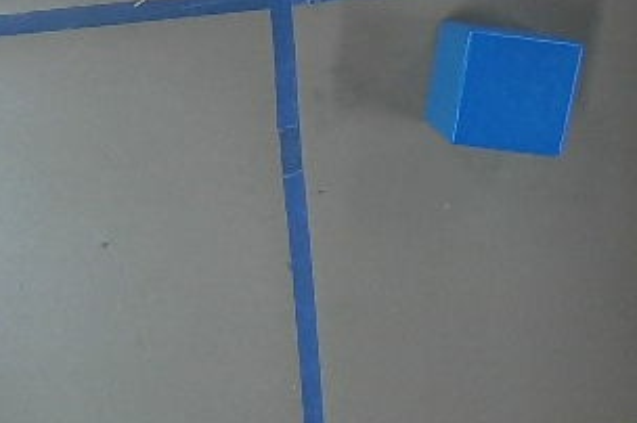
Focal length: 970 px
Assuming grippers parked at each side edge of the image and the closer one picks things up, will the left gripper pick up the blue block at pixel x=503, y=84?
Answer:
no
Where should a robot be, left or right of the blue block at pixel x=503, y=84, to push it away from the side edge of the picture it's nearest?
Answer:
right
